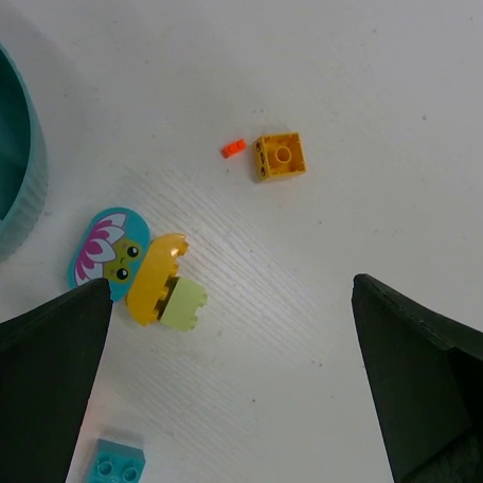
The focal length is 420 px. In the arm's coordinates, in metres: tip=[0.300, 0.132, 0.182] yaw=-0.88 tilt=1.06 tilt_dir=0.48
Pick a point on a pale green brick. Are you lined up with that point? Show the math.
Pale green brick: at (185, 303)
Going straight down, the gripper lands at: (170, 291)
Offset right in the image ≈ 0.011 m
Offset up in the image ≈ -0.008 m
Image right, in the arm's axes = (cos(yaw), sin(yaw)) = (cos(-0.88), sin(-0.88)) = (0.637, -0.771)
Image up, in the arm's axes = (-sin(yaw), cos(yaw)) = (0.771, 0.637)
Move = offset right * image right + offset up * image up = 0.011 * (0.637, -0.771) + (-0.008) * (0.771, 0.637) = (0.001, -0.014) m
Goal = tip + move = (0.300, 0.132) + (0.001, -0.014) = (0.301, 0.118) m
Length of the move = sqrt(0.001^2 + (-0.014)^2) = 0.014 m
Lined up (within 0.02 m)? 0.014 < 0.02, so yes
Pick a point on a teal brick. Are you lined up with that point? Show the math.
Teal brick: at (121, 463)
Going straight down, the gripper lands at: (170, 291)
Offset right in the image ≈ -0.027 m
Offset up in the image ≈ -0.106 m
Image right, in the arm's axes = (cos(yaw), sin(yaw)) = (cos(-0.88), sin(-0.88)) = (0.637, -0.771)
Image up, in the arm's axes = (-sin(yaw), cos(yaw)) = (0.771, 0.637)
Move = offset right * image right + offset up * image up = -0.027 * (0.637, -0.771) + (-0.106) * (0.771, 0.637) = (-0.099, -0.047) m
Goal = tip + move = (0.300, 0.132) + (-0.099, -0.047) = (0.201, 0.085) m
Length of the move = sqrt((-0.099)^2 + (-0.047)^2) = 0.110 m
Lined up (within 0.02 m)? 0.110 >= 0.02, so no
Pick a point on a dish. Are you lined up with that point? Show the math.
Dish: at (11, 185)
Going straight down, the gripper lands at: (170, 291)
Offset right in the image ≈ -0.096 m
Offset up in the image ≈ 0.064 m
Image right, in the arm's axes = (cos(yaw), sin(yaw)) = (cos(-0.88), sin(-0.88)) = (0.637, -0.771)
Image up, in the arm's axes = (-sin(yaw), cos(yaw)) = (0.771, 0.637)
Move = offset right * image right + offset up * image up = -0.096 * (0.637, -0.771) + 0.064 * (0.771, 0.637) = (-0.012, 0.115) m
Goal = tip + move = (0.300, 0.132) + (-0.012, 0.115) = (0.288, 0.247) m
Length of the move = sqrt((-0.012)^2 + 0.115^2) = 0.116 m
Lined up (within 0.02 m)? 0.116 >= 0.02, so no
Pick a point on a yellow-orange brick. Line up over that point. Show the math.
Yellow-orange brick: at (281, 157)
Going straight down, the gripper lands at: (170, 291)
Offset right in the image ≈ 0.086 m
Offset up in the image ≈ 0.101 m
Image right, in the arm's axes = (cos(yaw), sin(yaw)) = (cos(-0.88), sin(-0.88)) = (0.637, -0.771)
Image up, in the arm's axes = (-sin(yaw), cos(yaw)) = (0.771, 0.637)
Move = offset right * image right + offset up * image up = 0.086 * (0.637, -0.771) + 0.101 * (0.771, 0.637) = (0.133, -0.002) m
Goal = tip + move = (0.300, 0.132) + (0.133, -0.002) = (0.433, 0.130) m
Length of the move = sqrt(0.133^2 + (-0.002)^2) = 0.133 m
Lined up to begin with (within 0.02 m)? 0.133 >= 0.02, so no
